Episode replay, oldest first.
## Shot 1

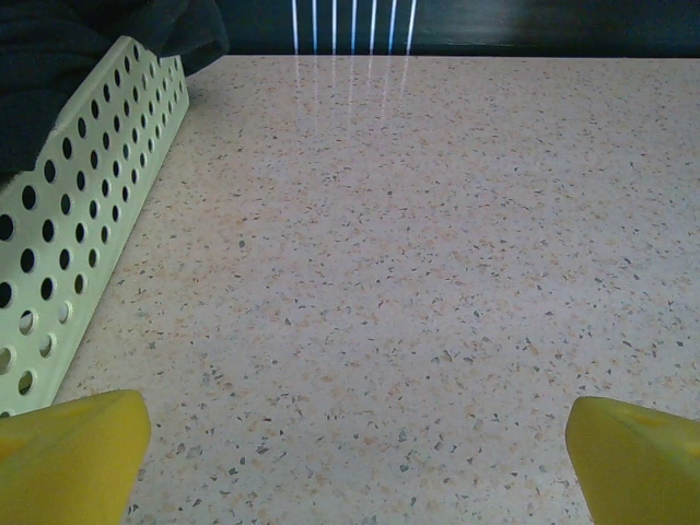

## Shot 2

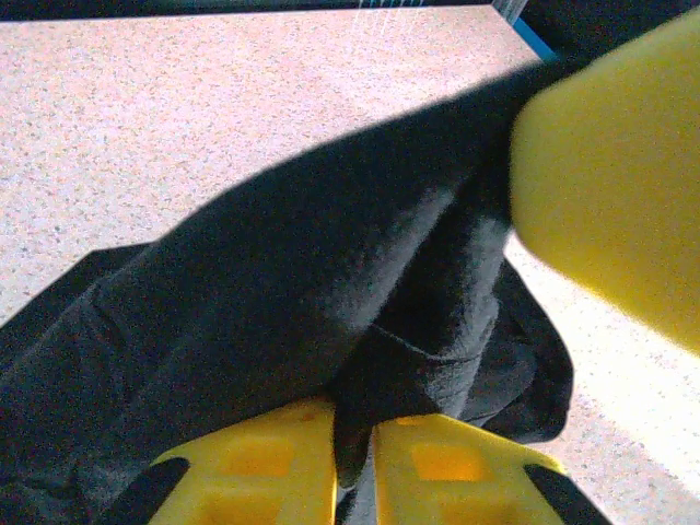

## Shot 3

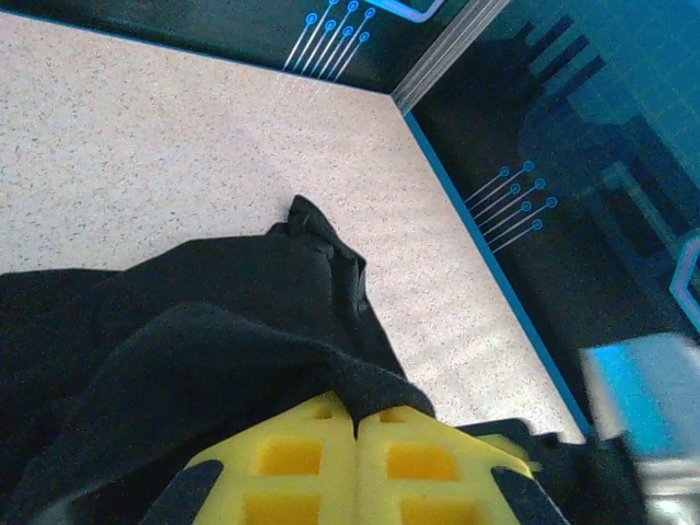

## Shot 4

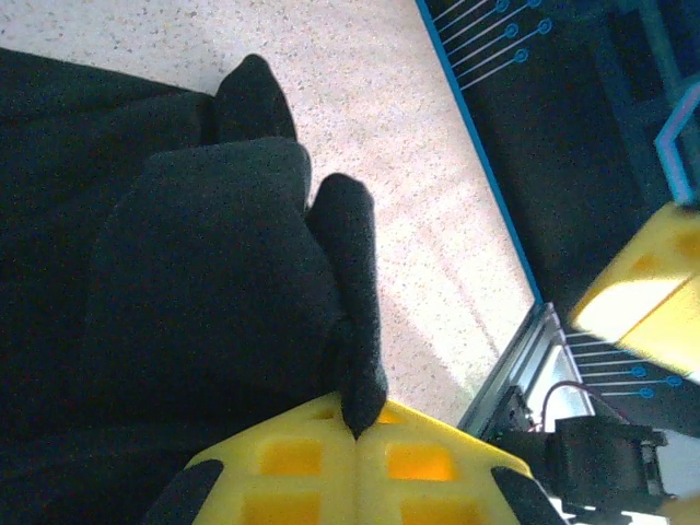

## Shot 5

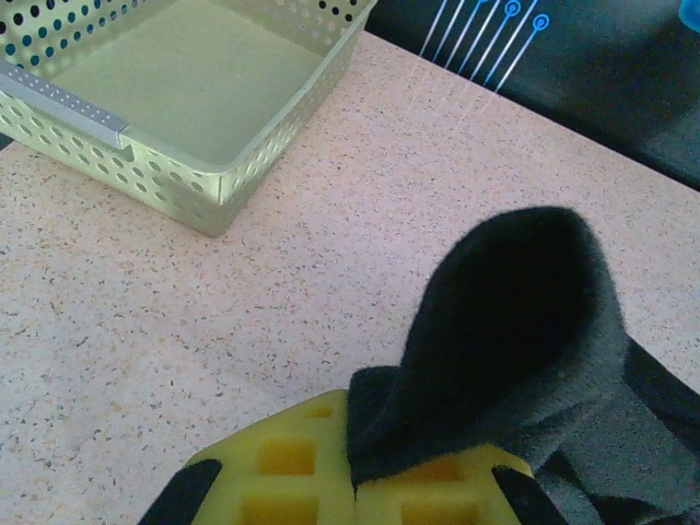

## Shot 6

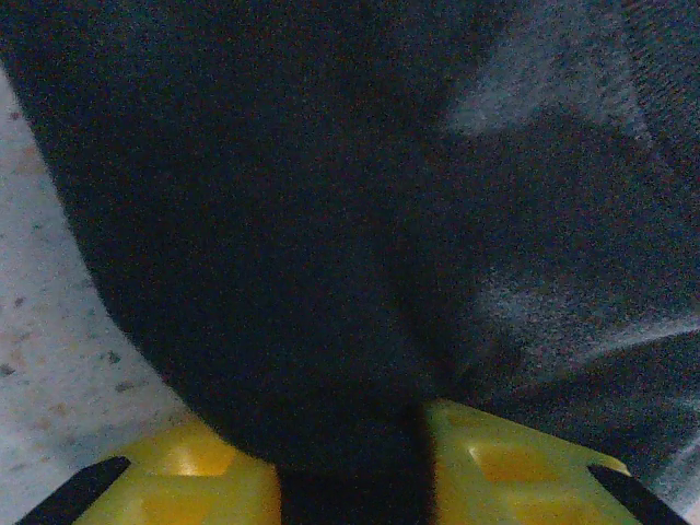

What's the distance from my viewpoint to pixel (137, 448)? 6.7 cm
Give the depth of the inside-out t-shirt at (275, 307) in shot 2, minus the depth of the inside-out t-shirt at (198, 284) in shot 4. -5.0 cm
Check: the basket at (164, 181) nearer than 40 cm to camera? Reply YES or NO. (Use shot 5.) YES
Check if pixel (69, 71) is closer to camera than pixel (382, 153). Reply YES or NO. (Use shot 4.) YES
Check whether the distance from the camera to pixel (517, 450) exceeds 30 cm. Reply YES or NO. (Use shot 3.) NO
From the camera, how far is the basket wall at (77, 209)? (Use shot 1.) 16.9 cm
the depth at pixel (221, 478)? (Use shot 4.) 5.9 cm
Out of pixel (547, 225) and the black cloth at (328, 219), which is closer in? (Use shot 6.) the black cloth at (328, 219)
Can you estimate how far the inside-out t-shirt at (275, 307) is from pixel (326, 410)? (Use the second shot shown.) 2.2 cm
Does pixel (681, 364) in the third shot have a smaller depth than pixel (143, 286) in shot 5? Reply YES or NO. YES
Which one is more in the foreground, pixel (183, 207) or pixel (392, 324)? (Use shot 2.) pixel (392, 324)
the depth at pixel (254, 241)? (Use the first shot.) 23.1 cm
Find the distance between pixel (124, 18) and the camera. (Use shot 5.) 38.7 cm
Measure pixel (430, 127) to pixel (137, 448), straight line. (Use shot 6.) 7.6 cm
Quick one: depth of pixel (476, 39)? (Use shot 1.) 42.1 cm
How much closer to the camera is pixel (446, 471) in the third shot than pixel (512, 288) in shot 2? 33.1 cm
